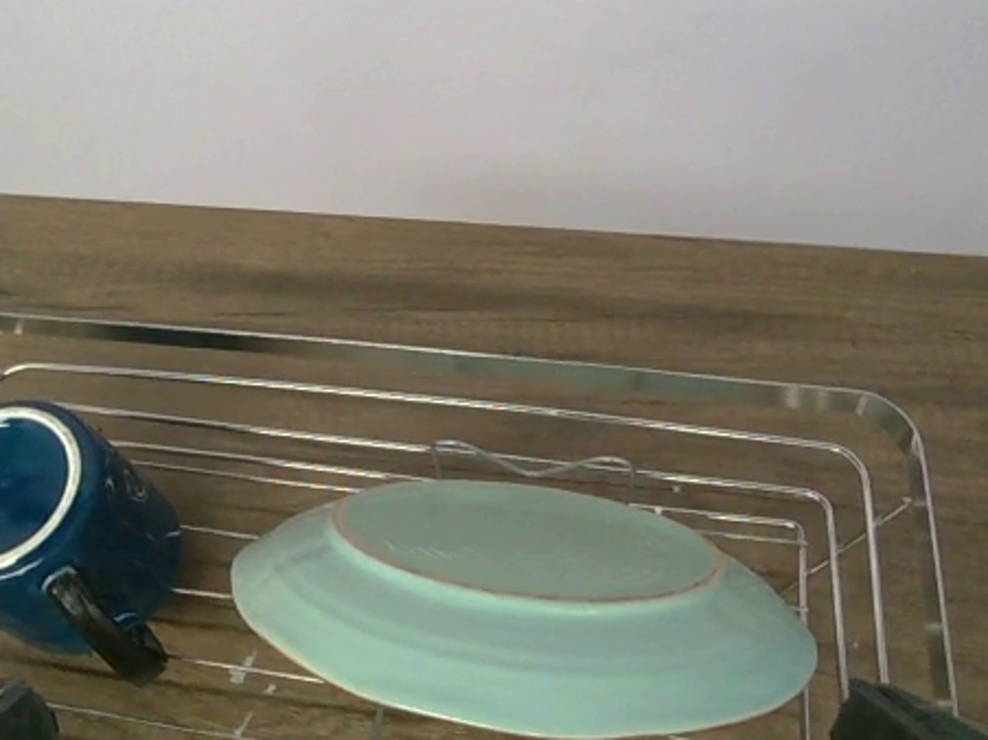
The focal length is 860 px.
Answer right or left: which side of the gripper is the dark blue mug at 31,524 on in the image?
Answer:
Left.
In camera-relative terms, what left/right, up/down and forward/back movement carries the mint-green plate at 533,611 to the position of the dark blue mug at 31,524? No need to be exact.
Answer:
18 cm left / 1 cm up / 9 cm forward.
